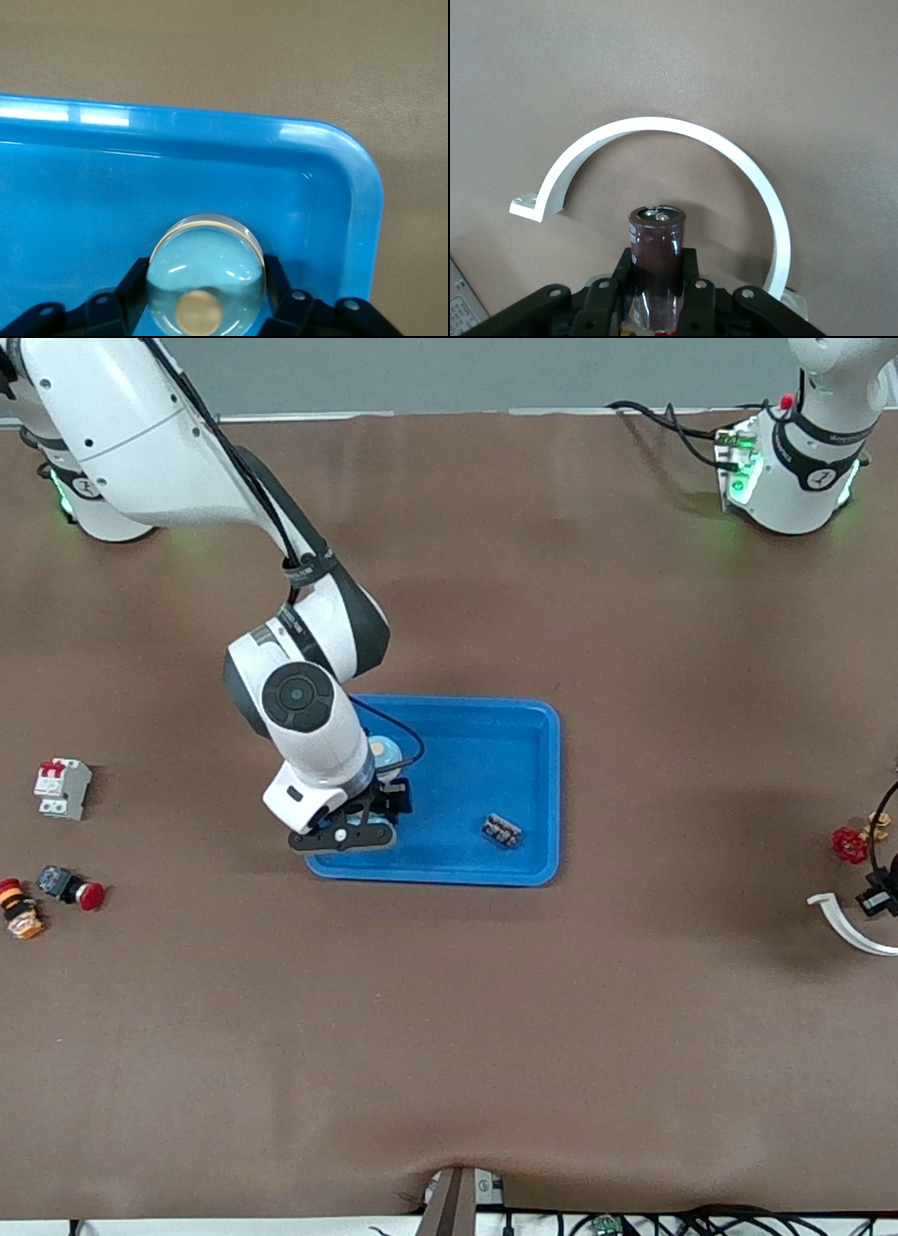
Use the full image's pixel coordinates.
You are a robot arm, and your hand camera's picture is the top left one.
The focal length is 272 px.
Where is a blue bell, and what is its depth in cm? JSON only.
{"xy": [207, 269], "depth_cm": 12.1}
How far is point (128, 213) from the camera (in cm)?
15.3
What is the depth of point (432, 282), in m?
0.15
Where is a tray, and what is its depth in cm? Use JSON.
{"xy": [364, 210], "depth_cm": 11.8}
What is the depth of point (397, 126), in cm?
14.4
